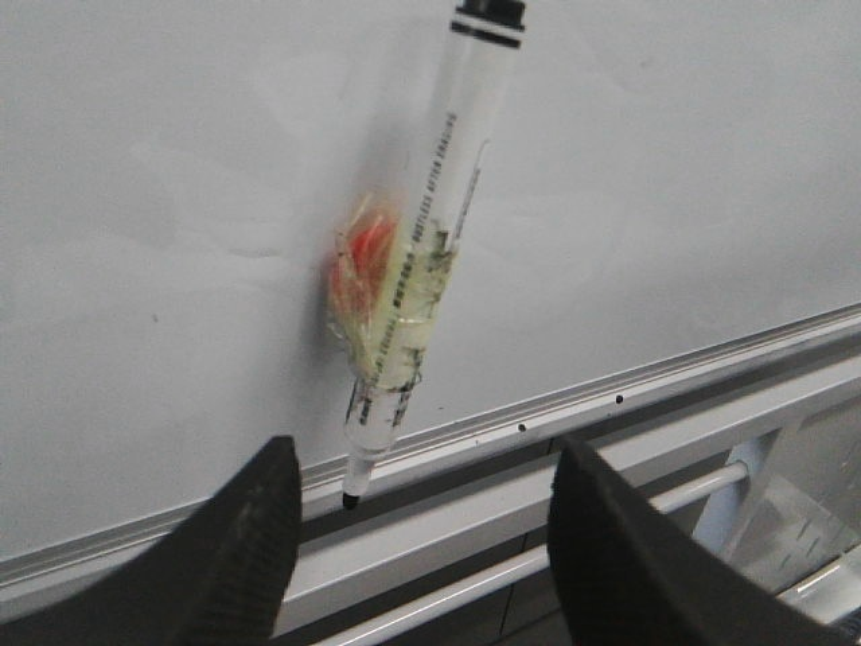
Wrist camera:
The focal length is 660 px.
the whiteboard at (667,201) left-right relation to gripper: Right.
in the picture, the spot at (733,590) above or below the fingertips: Below.
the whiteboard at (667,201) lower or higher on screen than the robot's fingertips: Higher.
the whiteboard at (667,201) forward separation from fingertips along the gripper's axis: 4.2 in.
